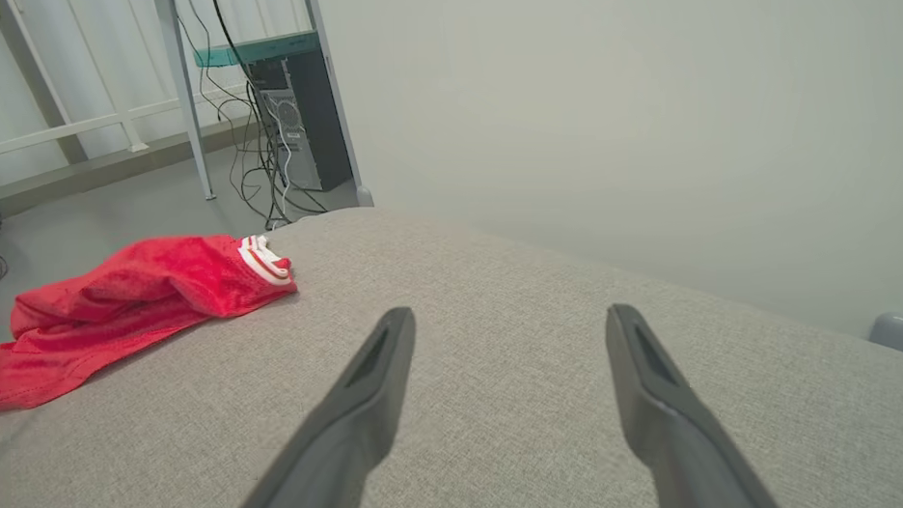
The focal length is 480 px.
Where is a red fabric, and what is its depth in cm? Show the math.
Location: (172, 282)
Opposite edges: (93, 270), (130, 355)
Apparent size = √((130 − 93)² + (355 − 270)²) = 93 px
Actual size ≈ 6.7 cm
Distance = focal length × actual size ÷ apparent size = 480 × 6.7 ÷ 93 = 34.6 cm
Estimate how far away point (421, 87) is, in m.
0.81
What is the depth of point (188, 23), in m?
2.09
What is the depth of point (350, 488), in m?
0.07
